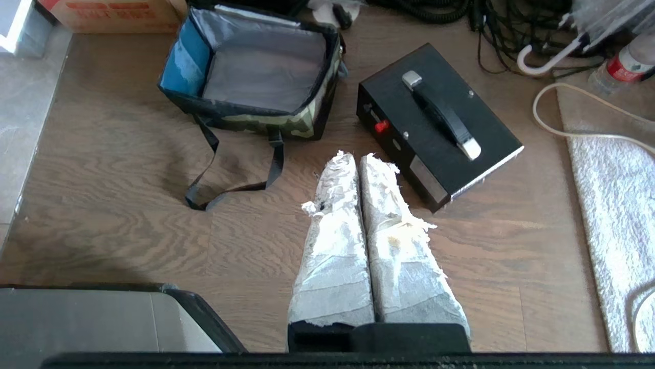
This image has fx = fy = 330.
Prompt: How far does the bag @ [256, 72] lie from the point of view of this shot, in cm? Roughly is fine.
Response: 79 centimetres

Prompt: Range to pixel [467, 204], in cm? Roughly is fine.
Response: 69 centimetres

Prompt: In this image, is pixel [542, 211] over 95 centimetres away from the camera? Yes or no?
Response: No

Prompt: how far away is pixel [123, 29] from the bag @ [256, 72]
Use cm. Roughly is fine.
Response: 38 centimetres

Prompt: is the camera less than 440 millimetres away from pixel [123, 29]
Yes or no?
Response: No

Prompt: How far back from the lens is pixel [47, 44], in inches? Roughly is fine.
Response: 34 inches

